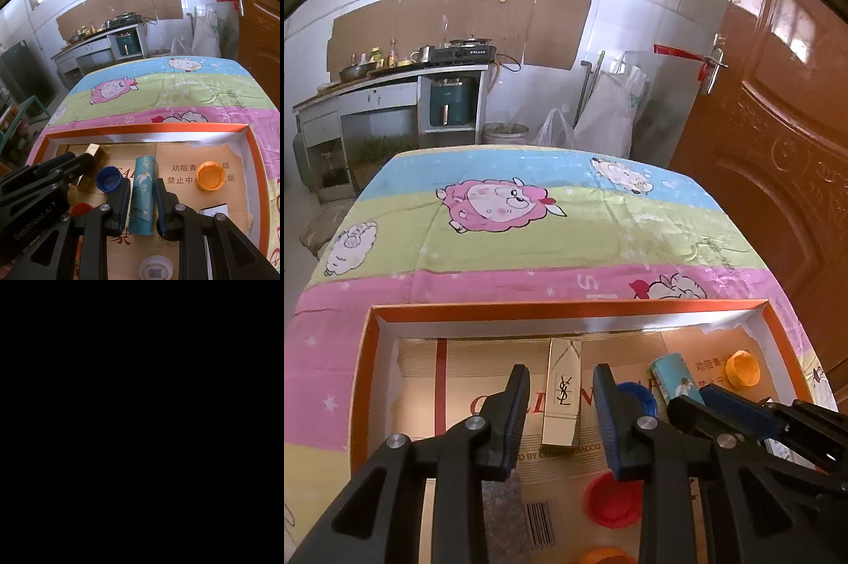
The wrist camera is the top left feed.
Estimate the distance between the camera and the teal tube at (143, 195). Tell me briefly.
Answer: About 11.2 centimeters from the camera.
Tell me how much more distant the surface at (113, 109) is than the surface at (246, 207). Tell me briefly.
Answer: Estimated 14.9 centimeters.
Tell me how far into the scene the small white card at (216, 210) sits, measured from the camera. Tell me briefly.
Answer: I'd say 8.7 centimeters.
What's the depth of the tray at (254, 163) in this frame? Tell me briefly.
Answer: Close to 9.6 centimeters.
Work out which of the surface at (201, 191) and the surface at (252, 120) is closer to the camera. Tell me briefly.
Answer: I'd say the surface at (201, 191).
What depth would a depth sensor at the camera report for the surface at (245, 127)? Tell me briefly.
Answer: The depth is 11.4 centimeters.
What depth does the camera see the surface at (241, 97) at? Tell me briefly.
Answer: That's 18.6 centimeters.
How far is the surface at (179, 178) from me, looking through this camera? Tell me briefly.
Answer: Close to 12.8 centimeters.
